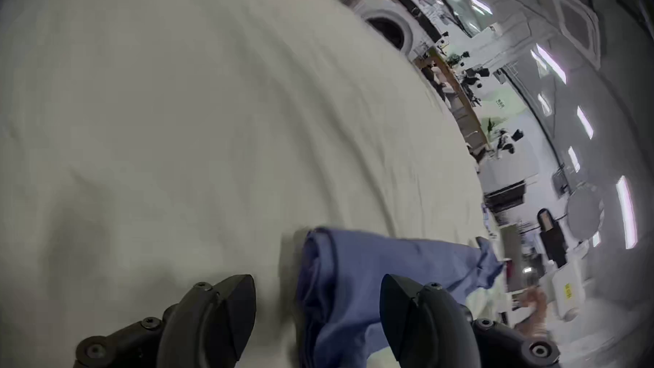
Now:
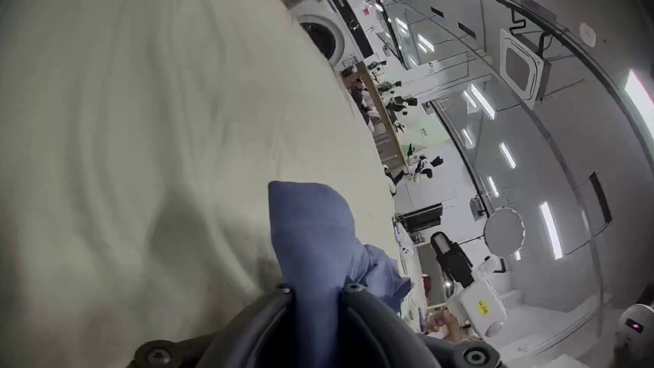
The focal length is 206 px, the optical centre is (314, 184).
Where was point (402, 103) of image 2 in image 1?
[474, 75]
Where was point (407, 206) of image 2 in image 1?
[491, 184]
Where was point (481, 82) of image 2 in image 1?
[545, 40]
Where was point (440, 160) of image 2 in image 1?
[520, 134]
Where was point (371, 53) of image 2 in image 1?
[438, 35]
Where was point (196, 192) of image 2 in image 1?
[391, 227]
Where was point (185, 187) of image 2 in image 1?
[385, 225]
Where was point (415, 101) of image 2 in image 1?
[486, 72]
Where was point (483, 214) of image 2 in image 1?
[565, 191]
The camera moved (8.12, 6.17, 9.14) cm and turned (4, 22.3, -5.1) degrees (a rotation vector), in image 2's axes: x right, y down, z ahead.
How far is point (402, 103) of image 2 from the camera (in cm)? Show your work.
Same point in image 1: (474, 75)
Lens distortion: too large to triangulate
Estimated depth ≈ 403.3 cm
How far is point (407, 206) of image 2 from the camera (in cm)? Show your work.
Same point in image 1: (491, 184)
Lens distortion: too large to triangulate
Estimated depth ≈ 487.5 cm
